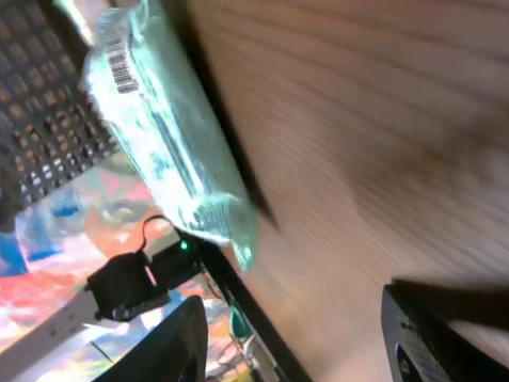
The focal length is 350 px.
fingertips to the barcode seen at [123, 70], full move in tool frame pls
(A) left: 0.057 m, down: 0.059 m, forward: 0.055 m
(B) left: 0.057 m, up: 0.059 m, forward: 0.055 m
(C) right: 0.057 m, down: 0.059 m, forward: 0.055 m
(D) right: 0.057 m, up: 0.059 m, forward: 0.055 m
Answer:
(B) left: 0.057 m, up: 0.059 m, forward: 0.055 m
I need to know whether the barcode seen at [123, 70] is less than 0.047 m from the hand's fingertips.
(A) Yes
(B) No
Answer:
(B) No
